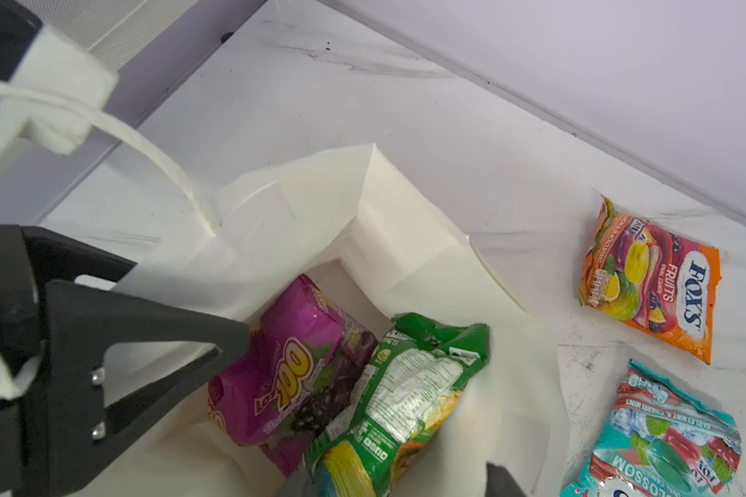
Seen from the wrist camera, is moving the green packet seen at (x=427, y=360) toward the teal packet seen at (x=650, y=490) a move to the right or to the left? -> right
Would going 300 mm forward take the gripper's fingertips beyond the teal packet seen at (x=650, y=490)? Return a boolean. -> True
with the teal packet seen at (x=650, y=490) as reference, is the green packet seen at (x=427, y=360) up or down in the image -> up
